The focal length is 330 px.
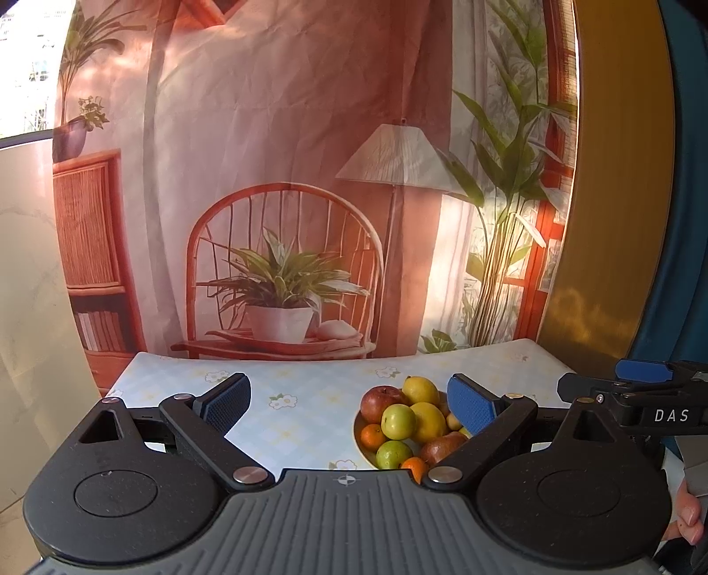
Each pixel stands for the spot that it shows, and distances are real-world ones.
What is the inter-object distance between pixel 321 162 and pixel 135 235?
378mm

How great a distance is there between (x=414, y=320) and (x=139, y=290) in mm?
589

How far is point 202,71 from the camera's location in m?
0.433

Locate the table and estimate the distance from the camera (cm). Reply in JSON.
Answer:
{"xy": [288, 389], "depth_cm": 51.3}

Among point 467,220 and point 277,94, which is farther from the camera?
point 467,220

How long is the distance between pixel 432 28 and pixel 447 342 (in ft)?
2.300

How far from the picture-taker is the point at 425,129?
554mm

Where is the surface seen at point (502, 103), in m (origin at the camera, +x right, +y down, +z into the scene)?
(0.324, -0.413, 0.552)

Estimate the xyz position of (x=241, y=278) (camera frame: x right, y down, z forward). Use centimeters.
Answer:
(-20.5, -3.9, 61.0)

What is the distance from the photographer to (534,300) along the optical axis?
76.6 centimetres

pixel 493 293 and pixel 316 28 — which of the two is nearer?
pixel 316 28

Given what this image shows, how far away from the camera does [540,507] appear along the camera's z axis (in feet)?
0.149

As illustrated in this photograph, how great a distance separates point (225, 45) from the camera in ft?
1.379

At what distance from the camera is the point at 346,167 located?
0.559 metres

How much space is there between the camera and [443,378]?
0.566 m

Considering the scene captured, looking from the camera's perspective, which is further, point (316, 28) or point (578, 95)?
point (578, 95)

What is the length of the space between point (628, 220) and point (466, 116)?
50.4 cm

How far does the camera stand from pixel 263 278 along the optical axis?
0.615 meters
